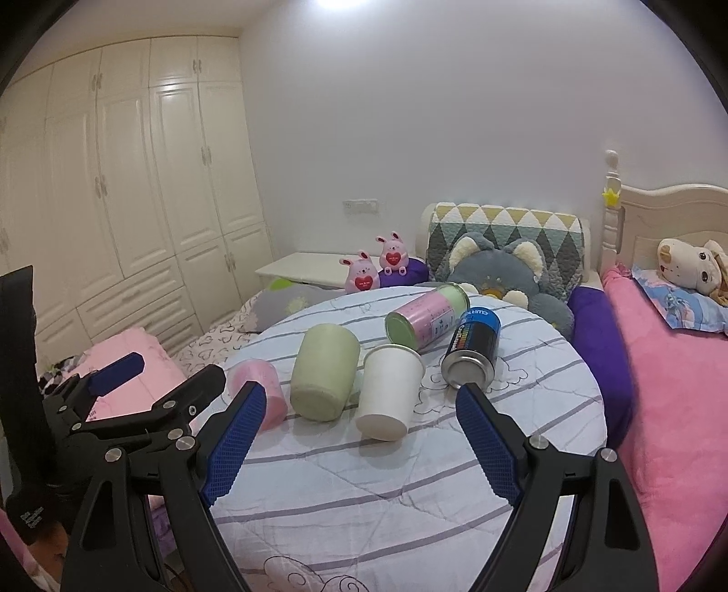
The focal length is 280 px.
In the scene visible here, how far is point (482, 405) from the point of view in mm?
94

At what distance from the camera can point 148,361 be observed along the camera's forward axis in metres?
0.809

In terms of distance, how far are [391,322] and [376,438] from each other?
6.90 inches

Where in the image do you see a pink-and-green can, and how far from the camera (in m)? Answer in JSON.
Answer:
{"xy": [428, 317], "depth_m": 0.380}

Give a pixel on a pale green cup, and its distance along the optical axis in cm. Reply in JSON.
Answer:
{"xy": [323, 371], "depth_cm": 29.5}

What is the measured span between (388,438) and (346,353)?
0.111m

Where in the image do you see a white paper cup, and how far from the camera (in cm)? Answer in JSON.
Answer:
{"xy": [389, 390], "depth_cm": 26.7}

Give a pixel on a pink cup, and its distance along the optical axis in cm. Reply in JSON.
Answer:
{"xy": [272, 389], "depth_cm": 29.6}

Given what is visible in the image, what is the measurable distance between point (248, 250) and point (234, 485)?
1.986 m

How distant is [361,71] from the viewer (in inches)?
41.37

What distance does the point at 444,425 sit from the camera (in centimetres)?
27.3

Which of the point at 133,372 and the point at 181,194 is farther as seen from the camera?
the point at 181,194

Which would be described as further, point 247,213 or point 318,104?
point 247,213

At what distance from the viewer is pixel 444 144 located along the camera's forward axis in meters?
1.053

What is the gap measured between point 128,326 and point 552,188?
2362 millimetres

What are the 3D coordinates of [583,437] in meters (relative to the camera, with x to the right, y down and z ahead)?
(0.237, 0.133, 0.203)

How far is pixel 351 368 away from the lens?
0.322 m

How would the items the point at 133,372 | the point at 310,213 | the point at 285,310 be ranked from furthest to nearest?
the point at 310,213 → the point at 285,310 → the point at 133,372

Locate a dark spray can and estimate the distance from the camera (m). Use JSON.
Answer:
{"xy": [473, 349], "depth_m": 0.289}

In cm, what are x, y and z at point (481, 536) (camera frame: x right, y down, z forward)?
(9.7, 17.8, 15.4)

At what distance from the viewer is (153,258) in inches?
55.21

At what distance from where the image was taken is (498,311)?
451mm
